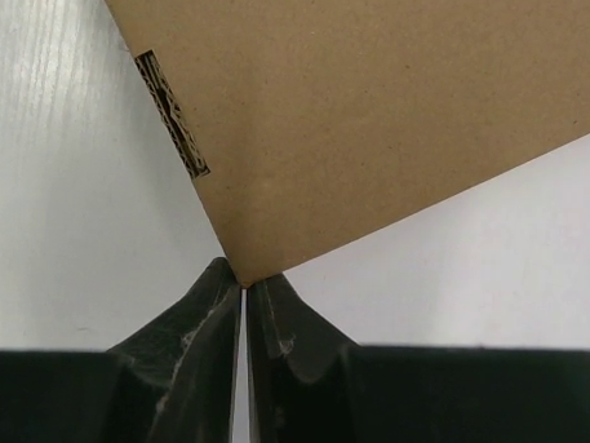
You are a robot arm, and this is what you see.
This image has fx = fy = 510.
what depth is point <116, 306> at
Approximately 17.4 centimeters.
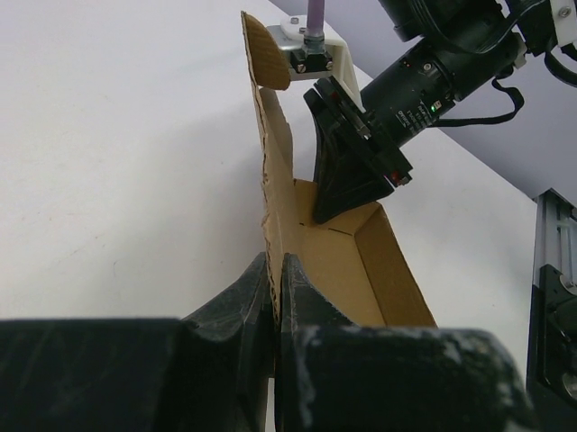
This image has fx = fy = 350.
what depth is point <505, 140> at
Approximately 61.6 centimeters.
